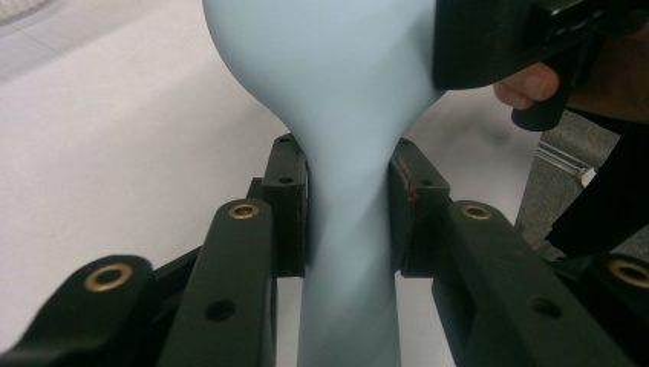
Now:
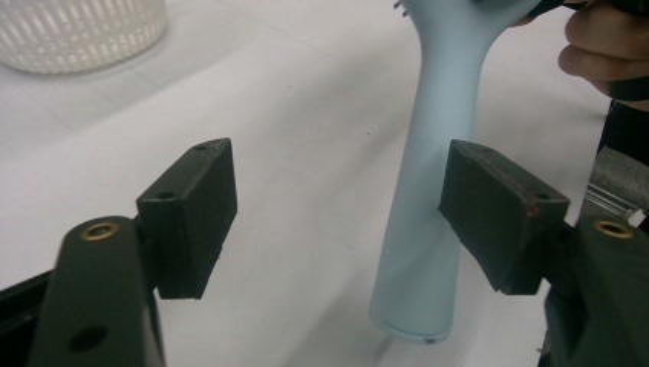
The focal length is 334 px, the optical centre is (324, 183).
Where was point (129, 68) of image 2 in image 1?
[16, 29]
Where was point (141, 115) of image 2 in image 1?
[32, 86]
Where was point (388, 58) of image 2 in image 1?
hidden
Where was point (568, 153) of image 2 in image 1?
hidden
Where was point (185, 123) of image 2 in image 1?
[89, 94]
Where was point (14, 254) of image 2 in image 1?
out of view
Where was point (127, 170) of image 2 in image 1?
[12, 153]
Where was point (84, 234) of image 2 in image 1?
on the gripper
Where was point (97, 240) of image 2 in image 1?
on the gripper
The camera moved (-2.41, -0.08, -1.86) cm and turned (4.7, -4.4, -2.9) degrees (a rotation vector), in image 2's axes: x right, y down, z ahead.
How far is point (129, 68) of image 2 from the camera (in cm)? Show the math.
In image 1: (16, 29)
Lens distortion: small
Corrected for the turn = (16, 29) rotated by (-4.7, 4.4, 2.9) degrees = (76, 56)
Disparity in x = 76 - 129 = -53 px
Pixels from centre = 76 - 324 = -248 px
Depth = (focal length × move right - pixels from centre × move ahead) / disparity = (334 × (-2.41) - (-248) × (-1.86)) / (-53) = (-804.94 - 461.28) / (-53) = -1266.22 / (-53) = 23.9 cm
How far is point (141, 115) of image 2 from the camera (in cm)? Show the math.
In image 1: (32, 86)
Lens distortion: small
Corrected for the turn = (32, 86) rotated by (-4.7, 4.4, 2.9) degrees = (84, 107)
Disparity in x = 84 - 141 = -57 px
Pixels from centre = 84 - 324 = -240 px
Depth = (focal length × move right - pixels from centre × move ahead) / disparity = (334 × (-2.41) - (-240) × (-1.86)) / (-57) = (-804.94 - 446.4) / (-57) = -1251.34 / (-57) = 22.0 cm
